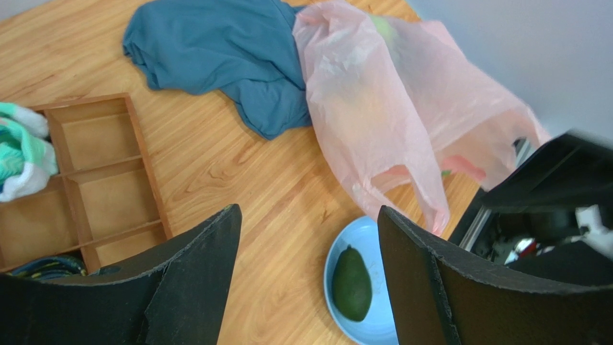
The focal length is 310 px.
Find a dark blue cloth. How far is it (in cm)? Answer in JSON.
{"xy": [205, 46], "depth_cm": 45.3}
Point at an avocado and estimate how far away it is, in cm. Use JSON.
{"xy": [352, 286], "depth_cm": 42.9}
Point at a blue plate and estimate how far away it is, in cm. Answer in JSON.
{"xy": [371, 332], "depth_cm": 46.9}
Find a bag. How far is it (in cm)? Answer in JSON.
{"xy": [415, 118], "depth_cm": 40.5}
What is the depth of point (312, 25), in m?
0.504
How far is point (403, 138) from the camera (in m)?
0.389
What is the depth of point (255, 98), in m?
0.467
